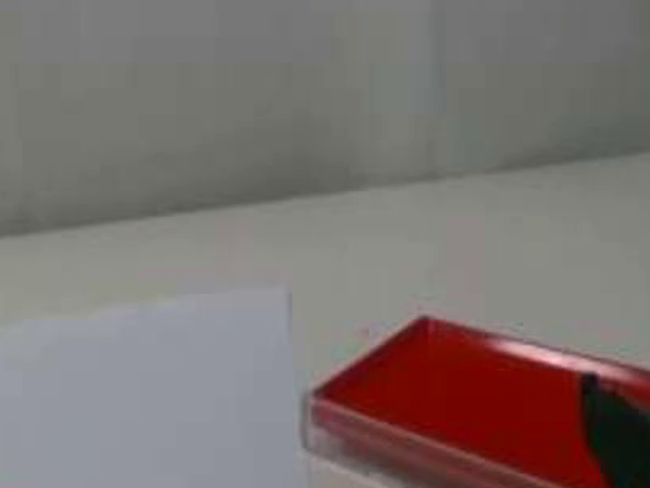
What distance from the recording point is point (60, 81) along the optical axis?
56.8 cm

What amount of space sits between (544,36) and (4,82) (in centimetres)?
39.8

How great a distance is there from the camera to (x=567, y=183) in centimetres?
55.5

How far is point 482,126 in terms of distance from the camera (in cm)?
61.0

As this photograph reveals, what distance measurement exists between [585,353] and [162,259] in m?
0.25

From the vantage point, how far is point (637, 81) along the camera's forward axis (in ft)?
2.02

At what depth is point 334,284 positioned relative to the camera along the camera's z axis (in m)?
0.42

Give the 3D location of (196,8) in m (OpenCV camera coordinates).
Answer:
(-0.095, -0.127, 0.570)

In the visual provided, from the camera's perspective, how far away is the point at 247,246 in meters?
0.49

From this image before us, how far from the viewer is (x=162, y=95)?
22.80 inches

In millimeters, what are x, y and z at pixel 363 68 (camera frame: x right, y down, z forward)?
(25, -96, 592)

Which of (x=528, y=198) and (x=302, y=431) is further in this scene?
(x=528, y=198)

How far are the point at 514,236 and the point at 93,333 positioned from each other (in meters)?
0.24

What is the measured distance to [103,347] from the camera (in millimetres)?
376

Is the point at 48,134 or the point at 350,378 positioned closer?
the point at 350,378

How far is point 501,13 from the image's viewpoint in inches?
23.43

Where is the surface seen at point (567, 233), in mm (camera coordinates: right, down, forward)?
(135, -3, 467)

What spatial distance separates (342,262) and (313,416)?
0.582ft

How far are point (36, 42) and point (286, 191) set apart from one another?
204 millimetres

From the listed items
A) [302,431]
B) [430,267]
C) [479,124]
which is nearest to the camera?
[302,431]

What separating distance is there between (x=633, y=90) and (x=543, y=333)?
1.022ft

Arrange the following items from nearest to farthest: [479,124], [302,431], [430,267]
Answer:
[302,431] → [430,267] → [479,124]
